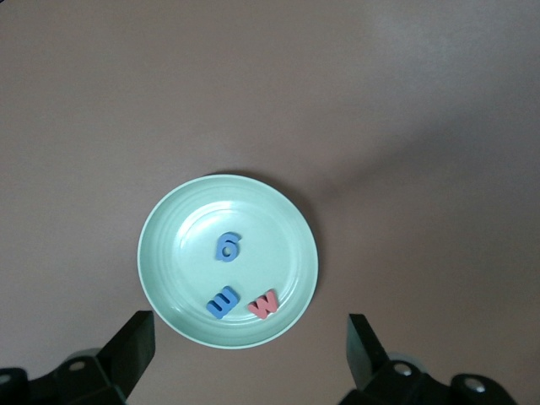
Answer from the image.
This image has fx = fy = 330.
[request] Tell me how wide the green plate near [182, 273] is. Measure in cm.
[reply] About 19.8 cm, judging by the image.
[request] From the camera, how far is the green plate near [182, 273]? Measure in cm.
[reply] Roughly 38.3 cm from the viewpoint.
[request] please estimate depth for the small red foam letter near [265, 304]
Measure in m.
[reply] The small red foam letter near [265, 304] sits about 0.377 m away.
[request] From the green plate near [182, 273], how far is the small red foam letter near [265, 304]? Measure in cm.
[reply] Somewhere around 10.3 cm.
